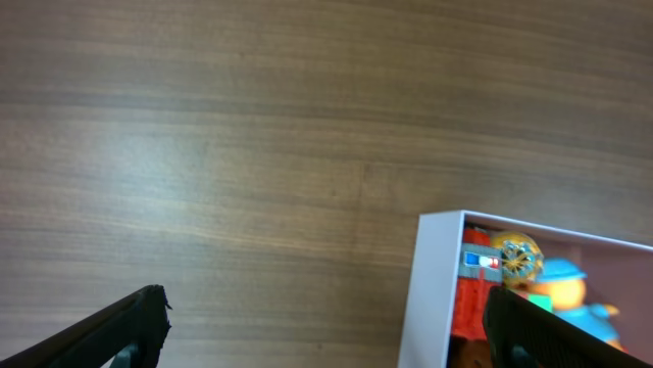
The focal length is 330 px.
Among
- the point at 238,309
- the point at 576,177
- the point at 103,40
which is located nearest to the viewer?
the point at 238,309

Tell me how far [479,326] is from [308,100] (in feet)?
0.88

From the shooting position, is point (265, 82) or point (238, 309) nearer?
point (238, 309)

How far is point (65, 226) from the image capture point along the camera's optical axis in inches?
12.55

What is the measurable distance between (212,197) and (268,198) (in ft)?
0.18

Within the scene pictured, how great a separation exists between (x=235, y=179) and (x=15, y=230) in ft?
0.69

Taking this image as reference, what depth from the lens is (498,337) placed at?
88 millimetres

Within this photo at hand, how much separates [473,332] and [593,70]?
355 millimetres

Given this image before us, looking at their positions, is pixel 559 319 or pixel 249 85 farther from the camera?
pixel 249 85

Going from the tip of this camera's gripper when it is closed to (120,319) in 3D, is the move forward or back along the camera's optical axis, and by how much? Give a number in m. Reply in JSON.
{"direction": "back", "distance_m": 0.021}

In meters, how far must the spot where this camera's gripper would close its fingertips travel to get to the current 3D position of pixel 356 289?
0.25

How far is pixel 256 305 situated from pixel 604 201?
402mm

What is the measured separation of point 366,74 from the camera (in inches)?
14.59

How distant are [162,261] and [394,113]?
284 mm

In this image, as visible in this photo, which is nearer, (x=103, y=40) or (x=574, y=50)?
(x=103, y=40)

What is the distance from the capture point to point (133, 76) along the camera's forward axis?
13.63 inches

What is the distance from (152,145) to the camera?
33.8 centimetres

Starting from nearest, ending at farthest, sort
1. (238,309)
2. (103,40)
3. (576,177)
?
1. (238,309)
2. (103,40)
3. (576,177)

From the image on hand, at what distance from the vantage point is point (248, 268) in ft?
1.08

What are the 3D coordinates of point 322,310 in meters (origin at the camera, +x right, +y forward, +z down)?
(-0.004, 0.329, 0.124)

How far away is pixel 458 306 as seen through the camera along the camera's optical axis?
27.5cm

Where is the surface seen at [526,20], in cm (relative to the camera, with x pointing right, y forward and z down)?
(24.4, 40.0, -20.0)

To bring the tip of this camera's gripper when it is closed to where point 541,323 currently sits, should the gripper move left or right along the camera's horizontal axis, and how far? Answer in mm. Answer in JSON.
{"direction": "right", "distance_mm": 47}

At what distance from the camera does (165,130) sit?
13.42 inches

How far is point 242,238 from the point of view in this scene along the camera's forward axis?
1.090 feet

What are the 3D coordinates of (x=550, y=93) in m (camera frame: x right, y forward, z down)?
(0.265, 0.389, -0.109)

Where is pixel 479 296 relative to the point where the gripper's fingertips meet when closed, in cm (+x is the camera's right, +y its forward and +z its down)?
(12.8, 18.1, 6.0)
